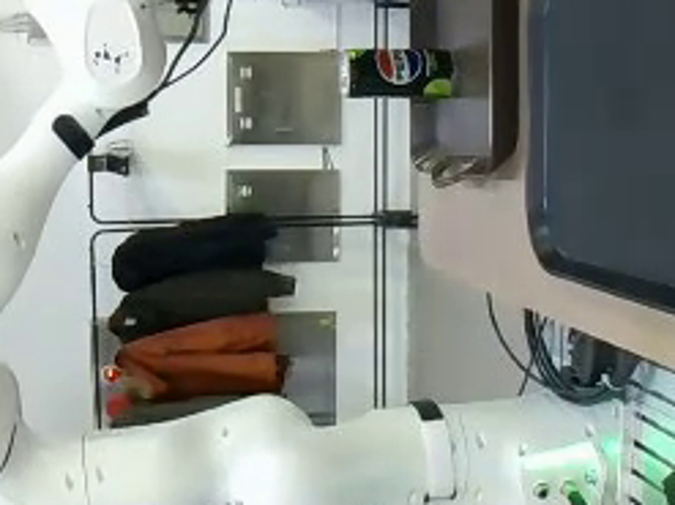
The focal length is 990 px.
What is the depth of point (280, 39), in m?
4.054
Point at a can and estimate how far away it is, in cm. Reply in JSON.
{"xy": [375, 72], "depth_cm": 97.6}
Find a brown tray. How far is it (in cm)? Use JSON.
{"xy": [460, 15], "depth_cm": 98.7}
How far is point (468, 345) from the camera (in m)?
3.733
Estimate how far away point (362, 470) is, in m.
0.980
